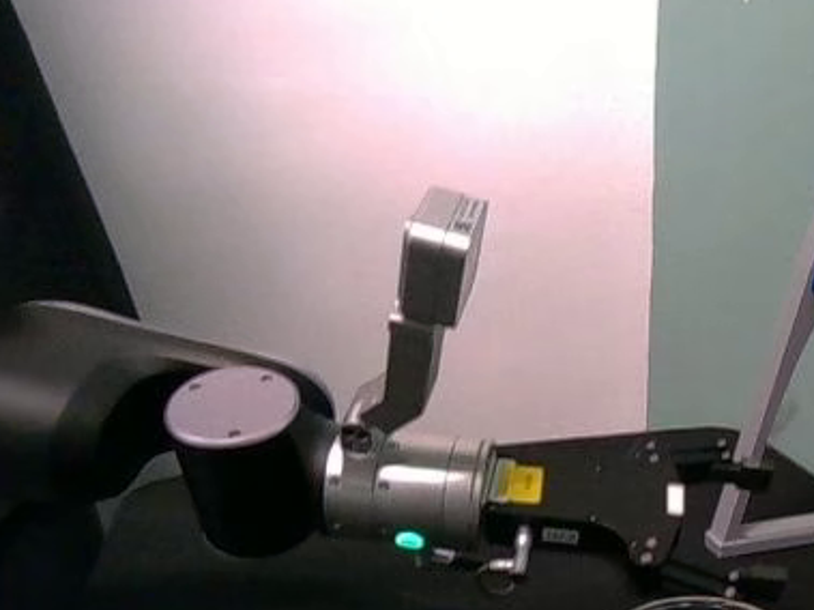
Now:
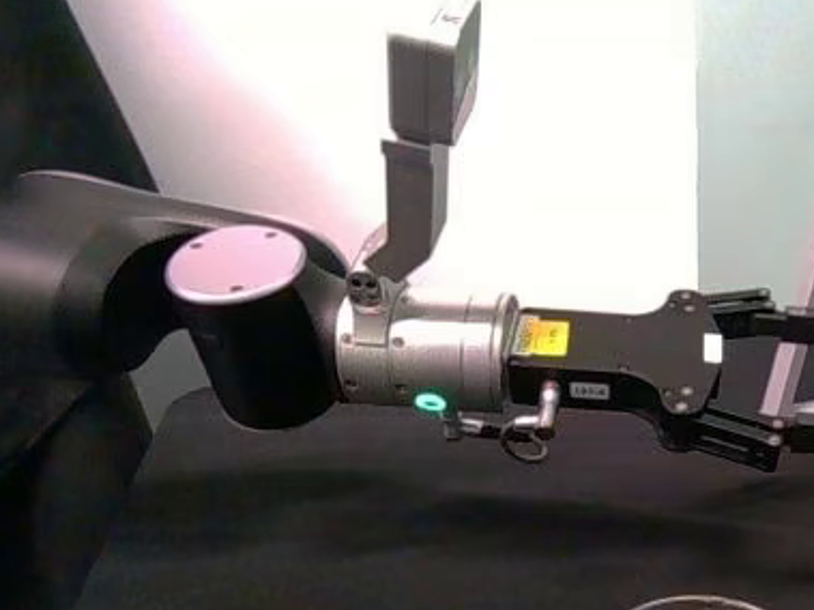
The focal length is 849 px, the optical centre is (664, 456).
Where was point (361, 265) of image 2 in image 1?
[355, 417]
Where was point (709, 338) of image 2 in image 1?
[672, 489]
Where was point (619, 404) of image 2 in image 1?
[587, 549]
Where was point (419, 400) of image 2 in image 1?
[399, 538]
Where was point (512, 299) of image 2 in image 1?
[491, 446]
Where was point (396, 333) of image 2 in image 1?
[382, 478]
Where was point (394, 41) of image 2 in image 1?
[412, 241]
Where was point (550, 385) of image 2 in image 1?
[524, 530]
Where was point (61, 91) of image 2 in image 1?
[42, 192]
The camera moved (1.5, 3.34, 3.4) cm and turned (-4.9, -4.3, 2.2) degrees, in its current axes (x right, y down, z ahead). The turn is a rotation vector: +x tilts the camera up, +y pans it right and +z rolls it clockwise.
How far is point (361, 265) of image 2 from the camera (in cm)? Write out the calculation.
Same point in image 1: (355, 417)
Lens distortion: small
Corrected for the turn = (355, 417) rotated by (4.9, 4.3, -2.2) degrees = (421, 356)
Shift in y = 356 - 265 = 91 px
Pixels from centre = 356 - 456 = -100 px
Depth = (focal length * move down - pixels from centre * move ahead) / shift = (849 * 3.34 - (-100) * 3.4) / 91 = (2835.66 - (-340)) / 91 = 3175.66 / 91 = 34.9 cm
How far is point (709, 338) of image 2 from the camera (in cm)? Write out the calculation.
Same point in image 1: (672, 489)
Lens distortion: small
Corrected for the turn = (672, 489) rotated by (4.9, 4.3, -2.2) degrees = (736, 415)
Shift in y = 415 - 338 = 77 px
Pixels from centre = 415 - 456 = -41 px
Depth = (focal length * move down - pixels from centre * move ahead) / shift = (849 * 3.34 - (-41) * 3.4) / 77 = (2835.66 - (-139.4)) / 77 = 2975.06 / 77 = 38.6 cm
